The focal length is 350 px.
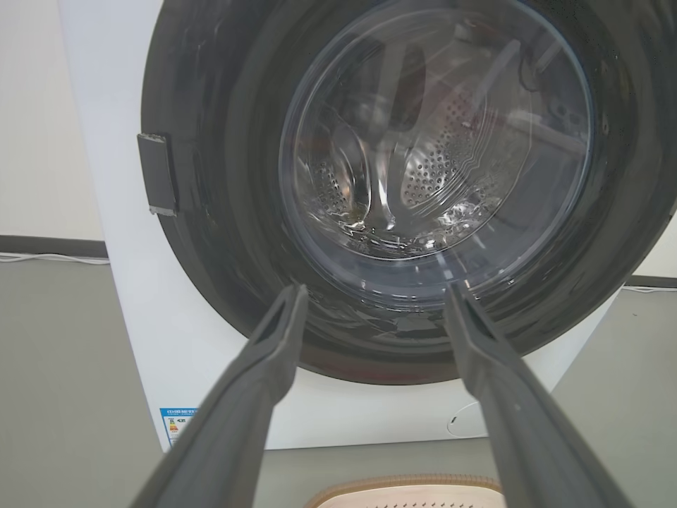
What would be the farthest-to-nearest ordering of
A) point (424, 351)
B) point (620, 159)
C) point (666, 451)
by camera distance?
point (666, 451) > point (424, 351) > point (620, 159)

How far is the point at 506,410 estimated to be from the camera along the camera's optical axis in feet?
0.206

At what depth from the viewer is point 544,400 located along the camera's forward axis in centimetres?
5.9

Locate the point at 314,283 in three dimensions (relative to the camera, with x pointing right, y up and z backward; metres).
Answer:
(-0.024, -0.030, -0.361)

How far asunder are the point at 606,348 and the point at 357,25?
0.922 metres

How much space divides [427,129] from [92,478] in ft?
2.151

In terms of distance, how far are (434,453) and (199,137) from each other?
590 millimetres

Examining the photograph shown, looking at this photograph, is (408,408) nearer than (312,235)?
No

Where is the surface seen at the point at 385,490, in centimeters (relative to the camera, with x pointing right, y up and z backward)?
(5.4, -27.7, -39.6)

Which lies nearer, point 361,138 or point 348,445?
point 361,138

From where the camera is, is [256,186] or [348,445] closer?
[256,186]

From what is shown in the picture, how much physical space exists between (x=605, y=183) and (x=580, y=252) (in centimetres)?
7.5

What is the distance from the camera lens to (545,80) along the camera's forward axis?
0.899ft

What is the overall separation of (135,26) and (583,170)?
39.7 cm

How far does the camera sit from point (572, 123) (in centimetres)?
29.0

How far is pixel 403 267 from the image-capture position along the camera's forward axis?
387 mm

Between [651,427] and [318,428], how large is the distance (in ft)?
2.156

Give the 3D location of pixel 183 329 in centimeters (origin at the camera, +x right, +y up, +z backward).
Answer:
(-16.8, -8.2, -39.3)

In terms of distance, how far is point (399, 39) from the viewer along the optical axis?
0.257 meters

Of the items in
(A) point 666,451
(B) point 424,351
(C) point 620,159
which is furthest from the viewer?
(A) point 666,451

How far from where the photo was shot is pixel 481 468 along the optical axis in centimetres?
54.2

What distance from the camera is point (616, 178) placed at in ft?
0.950

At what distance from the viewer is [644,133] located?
0.260 metres
